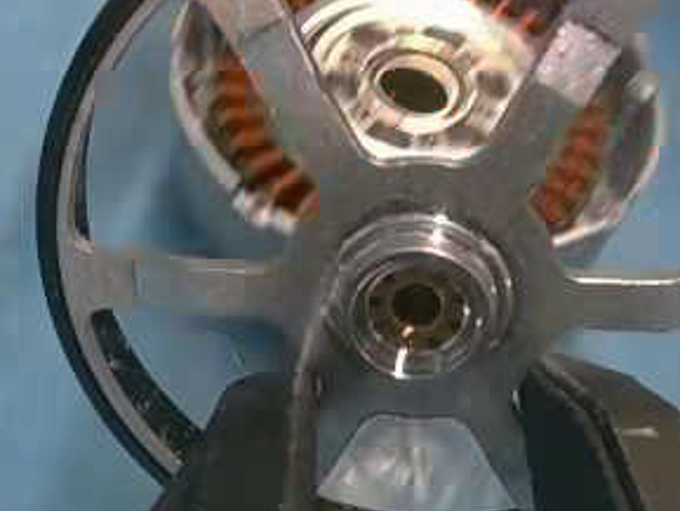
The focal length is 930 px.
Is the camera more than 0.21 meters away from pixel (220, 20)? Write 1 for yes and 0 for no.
0
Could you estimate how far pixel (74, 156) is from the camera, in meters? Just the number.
0.095
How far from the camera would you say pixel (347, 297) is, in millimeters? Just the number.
94
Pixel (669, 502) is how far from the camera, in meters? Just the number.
0.066
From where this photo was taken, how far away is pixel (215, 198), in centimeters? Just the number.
16.4
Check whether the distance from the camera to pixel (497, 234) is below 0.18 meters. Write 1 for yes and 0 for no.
1
